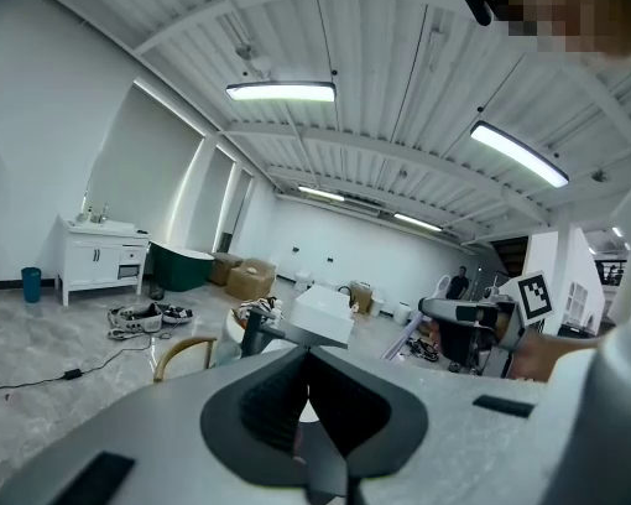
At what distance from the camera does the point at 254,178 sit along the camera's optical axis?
14.451 feet

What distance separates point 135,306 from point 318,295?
2.283 metres

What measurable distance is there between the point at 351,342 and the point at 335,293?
32.96 inches

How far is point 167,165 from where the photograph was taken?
215.8cm

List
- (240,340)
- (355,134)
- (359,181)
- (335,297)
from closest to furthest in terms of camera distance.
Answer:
(240,340)
(355,134)
(335,297)
(359,181)

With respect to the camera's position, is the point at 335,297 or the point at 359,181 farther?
the point at 359,181

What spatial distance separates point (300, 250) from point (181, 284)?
10.723 ft

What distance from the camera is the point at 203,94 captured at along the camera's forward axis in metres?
1.947

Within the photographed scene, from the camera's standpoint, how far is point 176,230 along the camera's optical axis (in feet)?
8.701

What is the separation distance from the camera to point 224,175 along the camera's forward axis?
3470mm

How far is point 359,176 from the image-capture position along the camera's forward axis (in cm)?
359.1

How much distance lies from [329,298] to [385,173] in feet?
7.791

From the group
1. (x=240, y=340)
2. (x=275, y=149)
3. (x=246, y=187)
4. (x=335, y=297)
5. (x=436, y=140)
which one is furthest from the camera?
(x=246, y=187)

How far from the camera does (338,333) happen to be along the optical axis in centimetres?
203.0

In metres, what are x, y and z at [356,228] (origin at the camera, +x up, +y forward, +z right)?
(0.645, 4.928, 1.106)

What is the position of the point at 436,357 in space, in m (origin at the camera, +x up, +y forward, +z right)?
(-1.813, 2.733, 2.142)

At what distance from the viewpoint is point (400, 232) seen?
4.743 meters

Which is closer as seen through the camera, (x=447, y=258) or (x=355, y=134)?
(x=355, y=134)

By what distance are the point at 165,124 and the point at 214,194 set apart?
1.652 meters

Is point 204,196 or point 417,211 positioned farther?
point 417,211

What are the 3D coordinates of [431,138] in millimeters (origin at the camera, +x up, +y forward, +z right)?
(1349, 1842, 1376)

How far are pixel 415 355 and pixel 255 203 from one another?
15.864 ft

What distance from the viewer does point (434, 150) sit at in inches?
79.75
